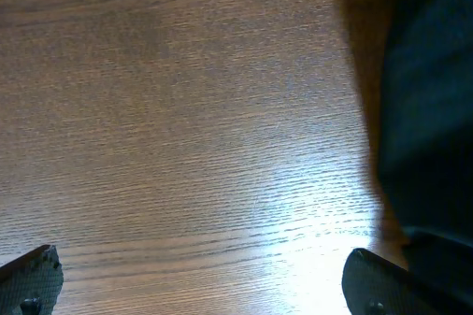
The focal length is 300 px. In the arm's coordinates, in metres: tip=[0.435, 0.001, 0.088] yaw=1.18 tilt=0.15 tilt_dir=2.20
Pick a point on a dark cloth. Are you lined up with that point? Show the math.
Dark cloth: at (452, 124)
Where the gripper would land: (190, 160)
Offset right in the image ≈ 0.134 m
Offset up in the image ≈ 0.029 m
Image right, in the arm's axes = (cos(yaw), sin(yaw)) = (cos(1.18), sin(1.18)) = (0.381, 0.925)
Image up, in the arm's axes = (-sin(yaw), cos(yaw)) = (-0.925, 0.381)
Move = offset right × image right + offset up × image up = 0.134 × (0.381, 0.925) + 0.029 × (-0.925, 0.381) = (0.024, 0.135) m
Goal = tip + move = (0.435, 0.001) + (0.024, 0.135) = (0.459, 0.136) m
Distance to move = √(0.024² + 0.135²) = 0.137 m
Lined up (within 0.02 m)? 0.137 ≥ 0.02, so no
